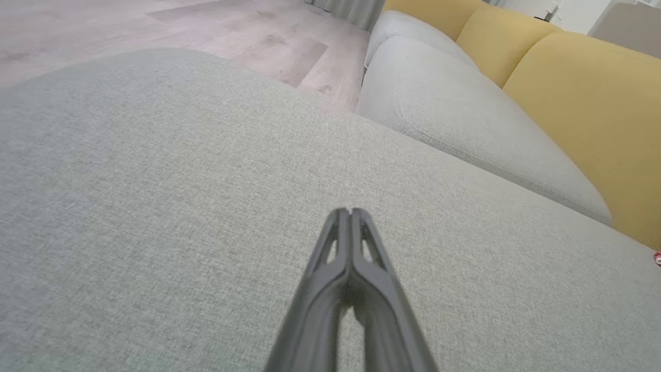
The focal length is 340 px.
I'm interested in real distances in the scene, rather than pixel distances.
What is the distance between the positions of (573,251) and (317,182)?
0.286m

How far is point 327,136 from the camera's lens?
0.351 metres

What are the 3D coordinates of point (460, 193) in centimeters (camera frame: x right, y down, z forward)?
(13.7, 0.8, 35.1)

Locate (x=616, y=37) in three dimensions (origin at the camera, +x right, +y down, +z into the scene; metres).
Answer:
(1.254, -0.654, 1.392)

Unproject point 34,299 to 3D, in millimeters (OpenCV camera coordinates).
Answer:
(-130, 50, 148)

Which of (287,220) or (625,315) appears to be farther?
(625,315)

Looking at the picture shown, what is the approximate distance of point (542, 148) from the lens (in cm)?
77.0

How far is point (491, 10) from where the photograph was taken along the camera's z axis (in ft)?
7.137

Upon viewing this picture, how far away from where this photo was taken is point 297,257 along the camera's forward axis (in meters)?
0.210

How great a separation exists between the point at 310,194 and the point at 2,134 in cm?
20.1

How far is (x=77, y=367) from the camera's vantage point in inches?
5.34

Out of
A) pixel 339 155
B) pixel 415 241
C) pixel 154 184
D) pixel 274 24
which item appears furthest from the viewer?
pixel 274 24

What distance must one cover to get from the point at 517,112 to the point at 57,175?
44.04 inches

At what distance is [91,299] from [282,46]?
1918mm

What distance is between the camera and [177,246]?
0.190 m

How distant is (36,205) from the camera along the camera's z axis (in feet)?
0.596

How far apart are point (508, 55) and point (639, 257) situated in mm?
1440

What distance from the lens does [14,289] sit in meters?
0.149

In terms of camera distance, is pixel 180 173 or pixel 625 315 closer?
pixel 180 173

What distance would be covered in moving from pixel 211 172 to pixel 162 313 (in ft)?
0.358

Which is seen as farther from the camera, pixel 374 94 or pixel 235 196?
pixel 374 94

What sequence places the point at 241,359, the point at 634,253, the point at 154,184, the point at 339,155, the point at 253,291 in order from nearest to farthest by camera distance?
the point at 241,359 < the point at 253,291 < the point at 154,184 < the point at 339,155 < the point at 634,253

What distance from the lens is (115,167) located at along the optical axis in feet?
0.723
